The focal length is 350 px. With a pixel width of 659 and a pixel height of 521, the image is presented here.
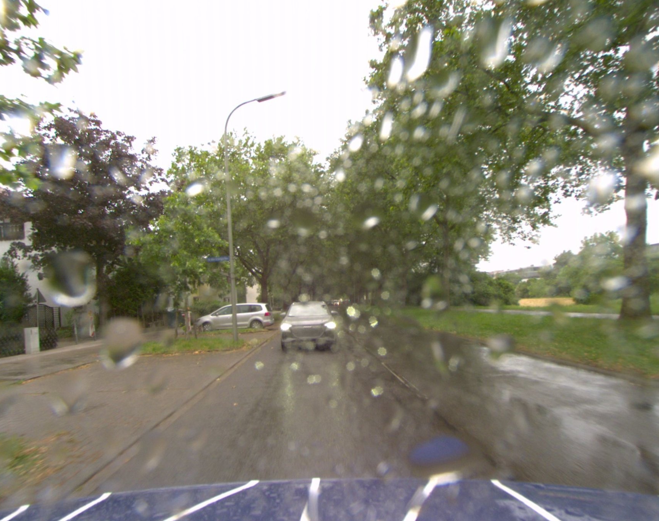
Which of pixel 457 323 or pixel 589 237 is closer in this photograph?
pixel 457 323

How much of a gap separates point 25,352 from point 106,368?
7.11 metres

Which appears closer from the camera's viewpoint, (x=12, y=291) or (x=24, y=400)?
(x=24, y=400)

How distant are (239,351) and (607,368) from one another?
10.00 metres

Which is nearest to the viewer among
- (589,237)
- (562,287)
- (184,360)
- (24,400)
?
(24,400)

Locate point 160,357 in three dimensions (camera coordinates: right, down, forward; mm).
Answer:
(-5648, 3242, 11135)

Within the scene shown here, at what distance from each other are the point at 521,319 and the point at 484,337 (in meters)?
6.00

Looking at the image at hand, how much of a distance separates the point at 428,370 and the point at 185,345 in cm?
886

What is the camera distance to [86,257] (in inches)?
668

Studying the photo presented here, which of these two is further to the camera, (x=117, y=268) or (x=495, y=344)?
(x=117, y=268)

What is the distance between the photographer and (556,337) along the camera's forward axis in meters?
11.1

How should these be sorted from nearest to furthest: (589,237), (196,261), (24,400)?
(24,400) < (196,261) < (589,237)

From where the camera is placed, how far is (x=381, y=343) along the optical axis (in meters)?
13.4

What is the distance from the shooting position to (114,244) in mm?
18855

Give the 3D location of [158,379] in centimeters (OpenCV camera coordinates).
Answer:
(-409, 283, 788)

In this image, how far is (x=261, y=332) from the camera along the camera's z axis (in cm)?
1883

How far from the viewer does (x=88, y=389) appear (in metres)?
7.23

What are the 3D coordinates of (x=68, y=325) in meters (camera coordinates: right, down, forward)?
(-14.56, 3.59, 18.61)

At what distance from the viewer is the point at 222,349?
37.8 ft

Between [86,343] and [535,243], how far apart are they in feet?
95.1

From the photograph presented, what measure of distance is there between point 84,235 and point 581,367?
2272 cm

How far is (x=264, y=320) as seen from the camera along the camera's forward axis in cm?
2023

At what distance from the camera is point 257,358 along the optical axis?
1047 cm
